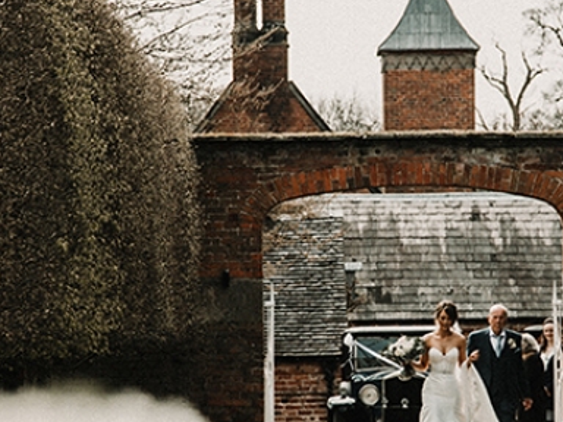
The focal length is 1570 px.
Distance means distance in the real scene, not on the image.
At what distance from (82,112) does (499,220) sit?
17016 millimetres

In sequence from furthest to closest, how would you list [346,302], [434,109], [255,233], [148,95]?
[434,109] > [346,302] > [255,233] > [148,95]

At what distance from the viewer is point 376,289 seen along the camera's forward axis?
93.2 ft

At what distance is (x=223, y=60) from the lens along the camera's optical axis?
72.6 ft

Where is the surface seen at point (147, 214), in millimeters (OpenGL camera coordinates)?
(-1316, -41, -15700)

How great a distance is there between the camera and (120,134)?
48.9 feet

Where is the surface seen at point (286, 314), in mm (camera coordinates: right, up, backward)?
(84, -1728, -26322)

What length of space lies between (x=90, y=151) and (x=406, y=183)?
255 inches

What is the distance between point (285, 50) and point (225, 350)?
26906mm

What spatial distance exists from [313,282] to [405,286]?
1.89 metres

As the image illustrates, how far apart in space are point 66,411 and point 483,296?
91.8 ft

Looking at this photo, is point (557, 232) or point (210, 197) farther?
point (557, 232)

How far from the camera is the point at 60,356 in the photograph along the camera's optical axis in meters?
13.2

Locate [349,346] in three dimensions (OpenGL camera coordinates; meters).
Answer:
(1.01, -2.02, -23.41)

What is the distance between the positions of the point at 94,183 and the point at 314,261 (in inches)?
582

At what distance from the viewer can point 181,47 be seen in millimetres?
21762

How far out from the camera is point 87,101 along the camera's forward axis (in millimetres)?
13508

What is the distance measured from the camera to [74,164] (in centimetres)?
1290

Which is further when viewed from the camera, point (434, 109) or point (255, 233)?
point (434, 109)

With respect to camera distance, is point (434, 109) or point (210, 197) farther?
point (434, 109)

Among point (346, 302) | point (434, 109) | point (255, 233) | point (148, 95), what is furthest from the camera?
point (434, 109)

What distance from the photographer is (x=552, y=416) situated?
20.0 m

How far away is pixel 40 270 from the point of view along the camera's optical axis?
38.7 ft
